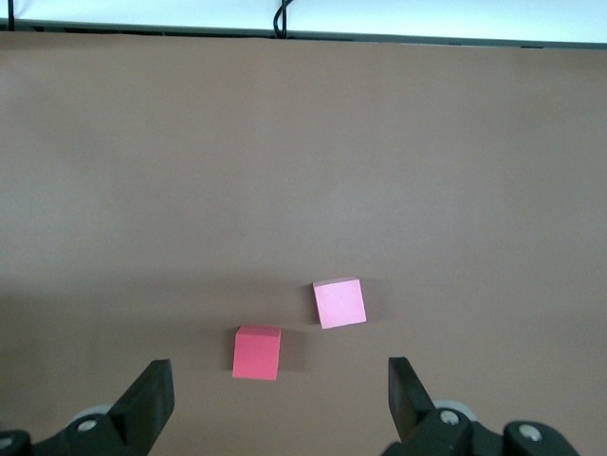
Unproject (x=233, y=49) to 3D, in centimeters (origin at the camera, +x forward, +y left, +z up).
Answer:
(57.5, 11.3, 28.3)

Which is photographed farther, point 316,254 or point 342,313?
point 316,254

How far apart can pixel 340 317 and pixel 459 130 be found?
13.59 inches

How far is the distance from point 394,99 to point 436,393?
46.1cm

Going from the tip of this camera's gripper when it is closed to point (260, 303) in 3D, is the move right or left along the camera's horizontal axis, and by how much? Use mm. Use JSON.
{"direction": "left", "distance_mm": 59}

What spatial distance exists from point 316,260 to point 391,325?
15.2 cm

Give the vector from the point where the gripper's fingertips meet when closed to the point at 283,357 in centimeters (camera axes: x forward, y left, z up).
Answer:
(39.7, 2.4, -13.6)

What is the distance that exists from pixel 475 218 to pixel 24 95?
73.1cm

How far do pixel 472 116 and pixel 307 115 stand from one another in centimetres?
26.0

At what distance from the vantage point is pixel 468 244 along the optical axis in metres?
0.569

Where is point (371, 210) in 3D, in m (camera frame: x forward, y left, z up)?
(0.569, -0.102, 0.030)

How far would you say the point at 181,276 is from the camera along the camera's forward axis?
1.847 feet

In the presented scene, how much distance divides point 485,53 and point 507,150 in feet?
0.522

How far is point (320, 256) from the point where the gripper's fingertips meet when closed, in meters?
0.404

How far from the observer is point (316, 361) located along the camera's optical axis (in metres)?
0.561

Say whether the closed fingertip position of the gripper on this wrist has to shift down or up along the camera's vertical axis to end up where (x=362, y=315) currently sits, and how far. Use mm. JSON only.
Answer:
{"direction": "down", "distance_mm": 59}

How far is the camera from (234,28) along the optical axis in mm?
577

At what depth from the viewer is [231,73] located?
0.574m

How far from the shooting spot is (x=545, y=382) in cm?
56.3

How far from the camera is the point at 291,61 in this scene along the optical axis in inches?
22.65

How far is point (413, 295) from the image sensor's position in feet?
1.855

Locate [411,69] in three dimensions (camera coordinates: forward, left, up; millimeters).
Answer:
(577, -167, 252)

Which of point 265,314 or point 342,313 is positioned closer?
point 342,313

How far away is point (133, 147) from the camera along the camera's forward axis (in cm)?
56.8

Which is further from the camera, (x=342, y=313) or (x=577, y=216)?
(x=577, y=216)
